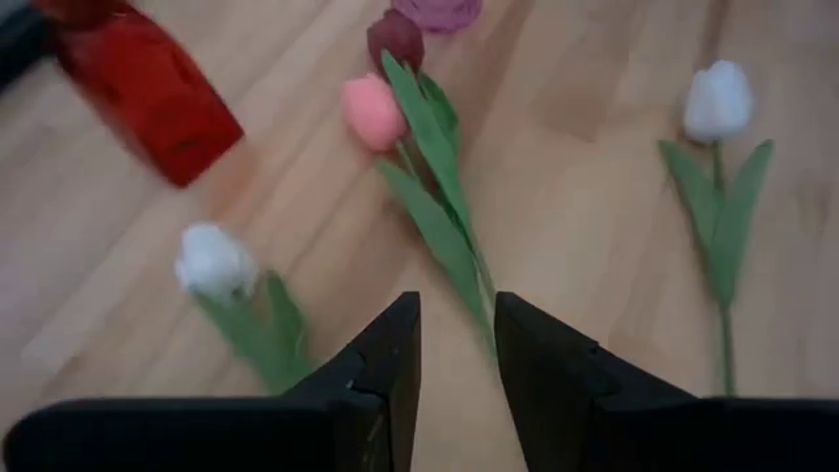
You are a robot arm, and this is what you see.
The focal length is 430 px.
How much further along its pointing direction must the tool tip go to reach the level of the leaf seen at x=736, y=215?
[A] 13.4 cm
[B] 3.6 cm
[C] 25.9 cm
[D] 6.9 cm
A
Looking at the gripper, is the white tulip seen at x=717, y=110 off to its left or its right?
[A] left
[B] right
B
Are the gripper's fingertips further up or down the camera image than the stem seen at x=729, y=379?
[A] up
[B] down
A
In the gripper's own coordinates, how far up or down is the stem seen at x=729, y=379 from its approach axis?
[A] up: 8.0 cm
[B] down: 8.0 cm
B
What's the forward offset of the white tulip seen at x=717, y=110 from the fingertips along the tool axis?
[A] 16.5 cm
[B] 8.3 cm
A
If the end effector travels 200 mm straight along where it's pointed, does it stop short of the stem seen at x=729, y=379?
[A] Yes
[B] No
B
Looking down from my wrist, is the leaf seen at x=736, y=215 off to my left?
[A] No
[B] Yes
A
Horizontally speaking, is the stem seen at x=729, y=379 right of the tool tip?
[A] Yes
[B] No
A
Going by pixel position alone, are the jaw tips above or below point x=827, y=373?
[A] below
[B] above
B
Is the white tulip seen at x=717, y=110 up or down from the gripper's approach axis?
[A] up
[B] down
A
